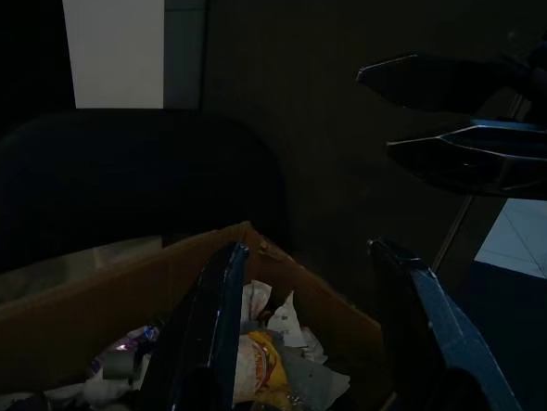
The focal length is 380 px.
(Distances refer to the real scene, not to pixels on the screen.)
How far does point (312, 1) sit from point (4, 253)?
0.504 m

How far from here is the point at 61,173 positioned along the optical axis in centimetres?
44.2

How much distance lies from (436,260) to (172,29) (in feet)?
1.849

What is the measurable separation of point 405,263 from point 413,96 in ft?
0.444

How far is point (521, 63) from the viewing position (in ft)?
0.567

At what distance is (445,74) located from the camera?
187 millimetres

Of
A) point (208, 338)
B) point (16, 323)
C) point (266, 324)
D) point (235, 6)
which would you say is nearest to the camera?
point (208, 338)

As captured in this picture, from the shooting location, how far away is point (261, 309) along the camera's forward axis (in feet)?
1.478

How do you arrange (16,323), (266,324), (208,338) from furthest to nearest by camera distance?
(266,324), (16,323), (208,338)

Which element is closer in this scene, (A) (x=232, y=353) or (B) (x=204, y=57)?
(A) (x=232, y=353)

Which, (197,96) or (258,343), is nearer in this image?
(258,343)

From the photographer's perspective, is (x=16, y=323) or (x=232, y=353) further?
(x=16, y=323)

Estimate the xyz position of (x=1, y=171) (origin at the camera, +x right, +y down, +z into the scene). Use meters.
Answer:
(-0.300, -0.038, 0.416)

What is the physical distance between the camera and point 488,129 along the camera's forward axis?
118mm

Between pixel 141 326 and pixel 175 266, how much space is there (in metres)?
0.086

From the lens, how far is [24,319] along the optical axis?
36.4 centimetres

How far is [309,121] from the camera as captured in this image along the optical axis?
1.977 ft

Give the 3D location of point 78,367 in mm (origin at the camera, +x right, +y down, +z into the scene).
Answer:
(-225, 187, 435)

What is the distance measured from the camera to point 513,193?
0.404ft

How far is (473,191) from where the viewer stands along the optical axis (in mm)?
127

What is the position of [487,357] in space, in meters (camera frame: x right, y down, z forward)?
(0.039, 0.028, 0.067)

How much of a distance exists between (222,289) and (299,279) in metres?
0.422

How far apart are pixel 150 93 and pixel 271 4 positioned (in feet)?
0.717
